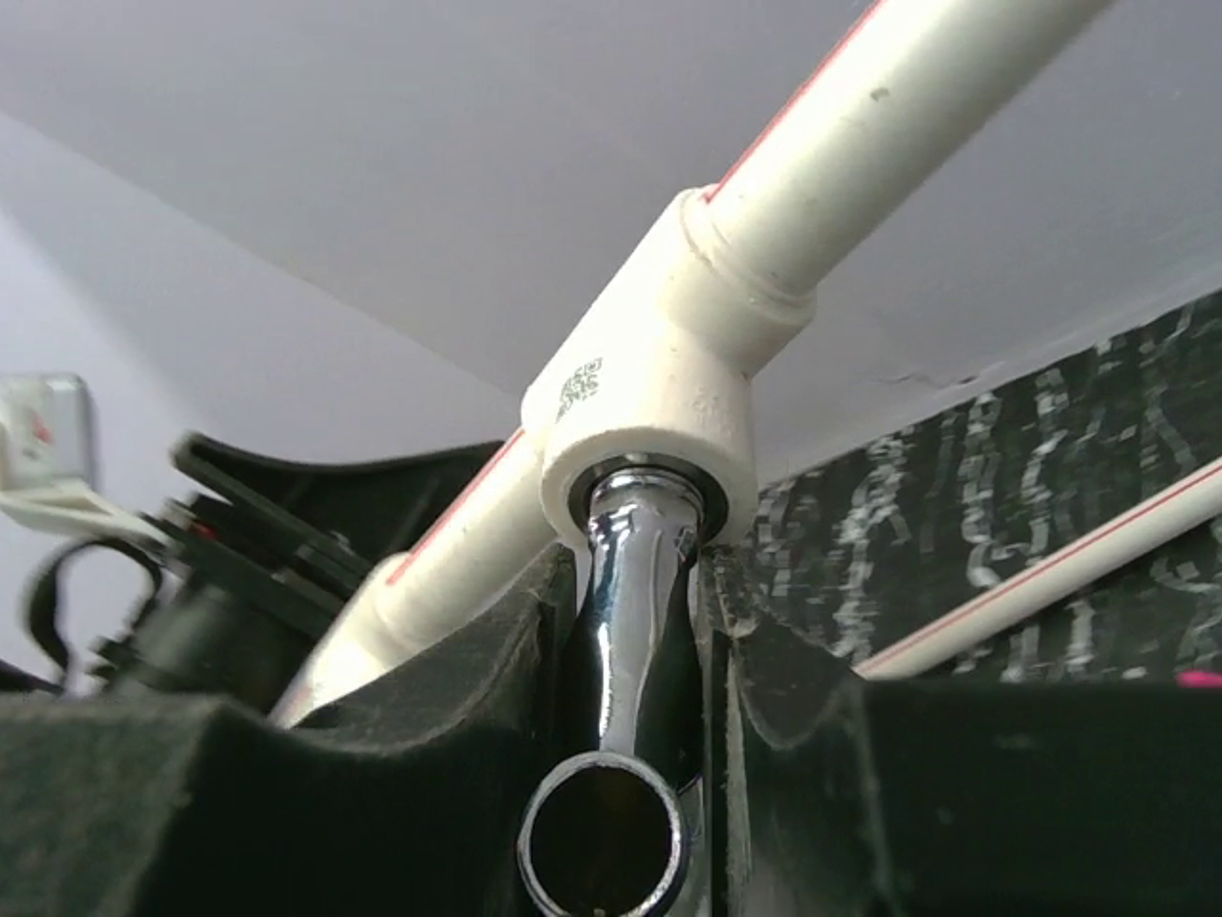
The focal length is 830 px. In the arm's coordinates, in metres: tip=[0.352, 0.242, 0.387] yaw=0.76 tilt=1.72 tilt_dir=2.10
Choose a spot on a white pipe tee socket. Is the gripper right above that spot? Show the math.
White pipe tee socket: at (636, 400)
Going straight down, the gripper lands at: (637, 564)
Offset right in the picture ≈ 0.025 m
Offset up in the picture ≈ 0.007 m
Picture right, in the arm's axes = (cos(yaw), sin(yaw)) = (cos(0.76), sin(0.76)) = (0.725, 0.689)
Picture up, in the arm's axes = (-sin(yaw), cos(yaw)) = (-0.689, 0.725)
Move = offset right · picture right + offset up · picture up = 0.025 · (0.725, 0.689) + 0.007 · (-0.689, 0.725) = (0.013, 0.022) m
Target = tip + move = (0.352, 0.242) + (0.013, 0.022) = (0.365, 0.264) m
Distance to move = √(0.013² + 0.022²) = 0.026 m
Lined up (within 0.02 m)? 0.026 ≥ 0.02, so no
